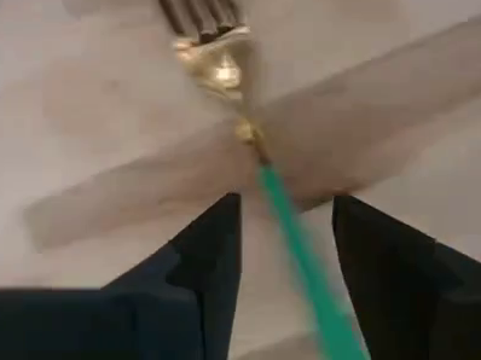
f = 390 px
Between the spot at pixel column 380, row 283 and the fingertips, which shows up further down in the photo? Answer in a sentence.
In the photo, the spot at pixel column 380, row 283 appears further down.
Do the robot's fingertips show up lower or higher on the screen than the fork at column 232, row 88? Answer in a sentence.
In the image, the robot's fingertips appear lower than the fork at column 232, row 88.
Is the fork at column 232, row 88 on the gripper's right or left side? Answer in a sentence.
Relative to my fingers, the fork at column 232, row 88 is on my left.
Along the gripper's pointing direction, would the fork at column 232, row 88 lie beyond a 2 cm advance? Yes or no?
Yes
